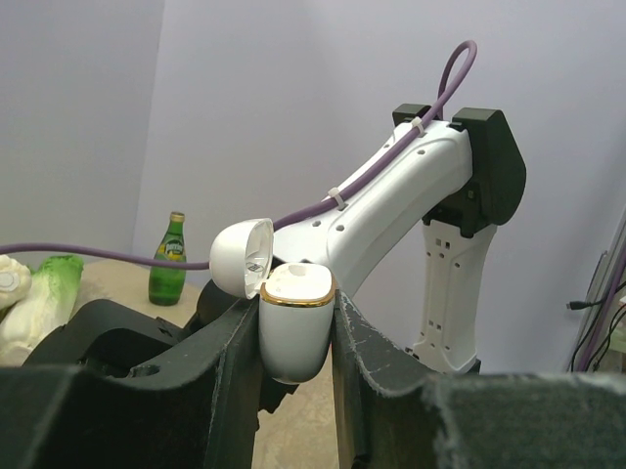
### Is the spot at pixel x=234, y=266 or is the spot at pixel x=139, y=121 the farther one from the camera?
The spot at pixel x=139, y=121.

### Looking at this photo, what's the depth of the spot at pixel x=145, y=55?
855 mm.

### farther from camera: the spot at pixel x=442, y=158 or the spot at pixel x=411, y=267?
The spot at pixel x=411, y=267.

### Estimate how far from the lens the spot at pixel x=595, y=70 is.
643 mm.

### camera to the spot at pixel x=201, y=43 distance pls
857 mm.

### how far between the spot at pixel x=595, y=70 and the spot at pixel x=411, y=267
468 mm.

